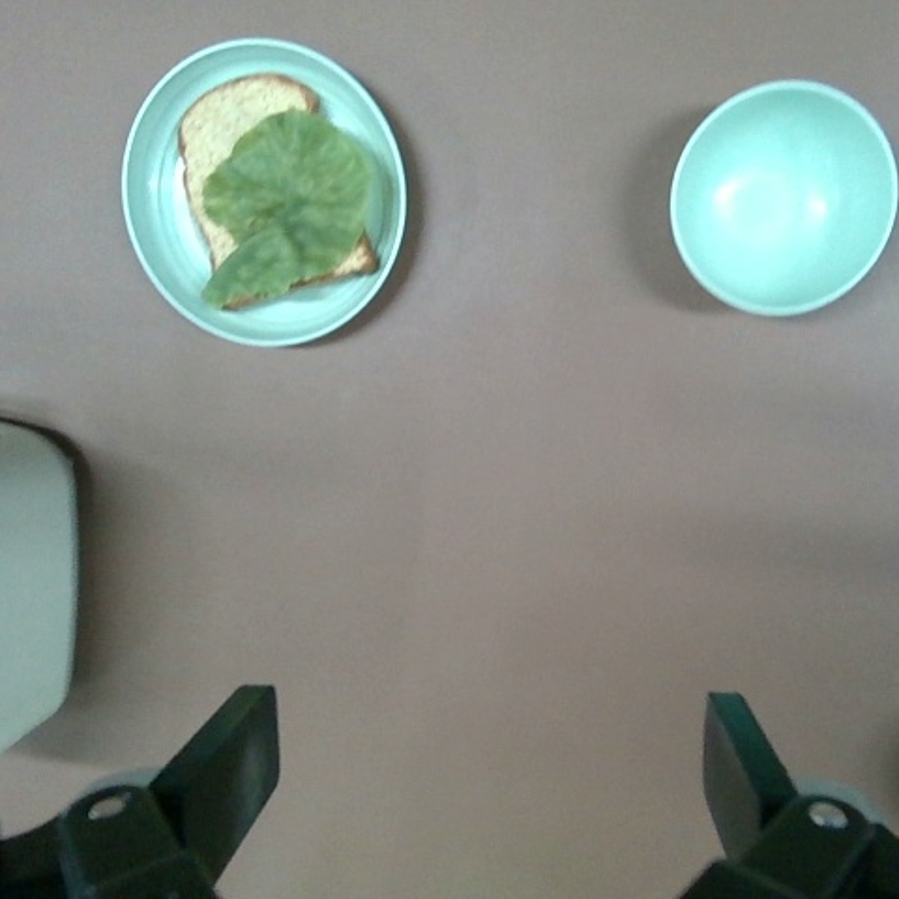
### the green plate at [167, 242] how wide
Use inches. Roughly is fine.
8 in

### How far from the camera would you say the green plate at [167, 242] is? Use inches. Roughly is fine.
20 in

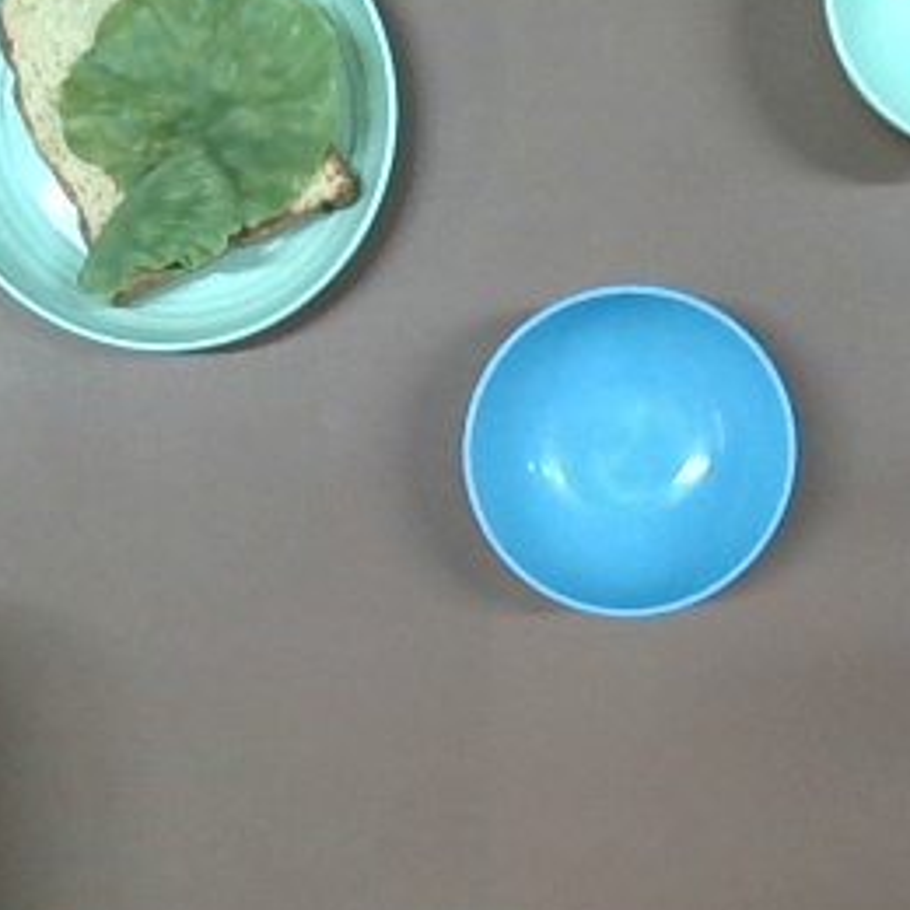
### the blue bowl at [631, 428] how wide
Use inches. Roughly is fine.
5 in

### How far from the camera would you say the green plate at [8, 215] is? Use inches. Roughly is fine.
22 in

